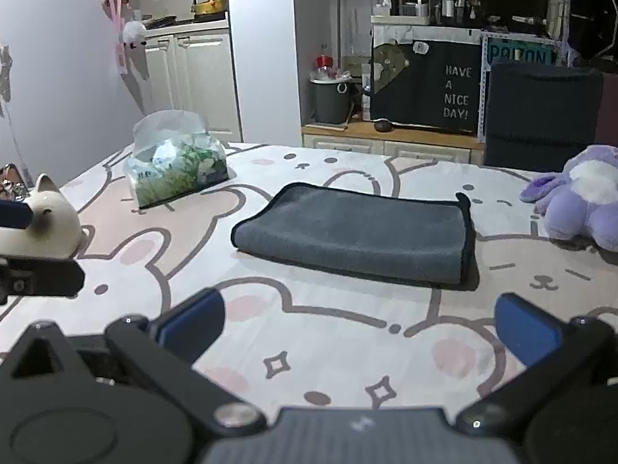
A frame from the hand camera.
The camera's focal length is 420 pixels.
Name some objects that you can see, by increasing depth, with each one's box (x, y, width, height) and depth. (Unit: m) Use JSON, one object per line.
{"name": "gray folded cloth", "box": [231, 183, 243, 102], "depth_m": 0.567}
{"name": "tissue pack", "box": [125, 110, 104, 99], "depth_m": 0.653}
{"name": "dark gray chair", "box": [483, 61, 120, 110], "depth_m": 1.242}
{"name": "black letter board", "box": [370, 41, 111, 93], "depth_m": 2.203}
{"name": "gray trash bin", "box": [310, 74, 41, 51], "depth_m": 2.391}

